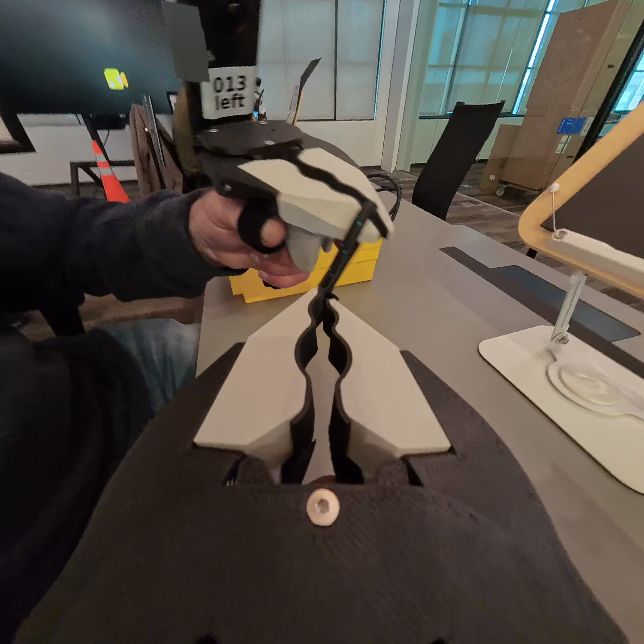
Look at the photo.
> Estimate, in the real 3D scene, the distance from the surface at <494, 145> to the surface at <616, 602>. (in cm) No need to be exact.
roughly 462 centimeters
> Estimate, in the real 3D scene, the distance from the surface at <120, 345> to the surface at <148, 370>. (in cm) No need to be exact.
roughly 7 centimeters
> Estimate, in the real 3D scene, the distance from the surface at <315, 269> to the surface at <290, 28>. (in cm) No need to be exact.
roughly 518 centimeters
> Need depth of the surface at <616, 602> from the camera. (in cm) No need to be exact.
roughly 20 centimeters
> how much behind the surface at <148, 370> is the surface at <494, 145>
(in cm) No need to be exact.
roughly 313 centimeters
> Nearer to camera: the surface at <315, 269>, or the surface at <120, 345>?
the surface at <120, 345>
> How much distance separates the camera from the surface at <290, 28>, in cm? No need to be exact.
roughly 378 centimeters
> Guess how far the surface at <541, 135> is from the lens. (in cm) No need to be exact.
roughly 290 centimeters
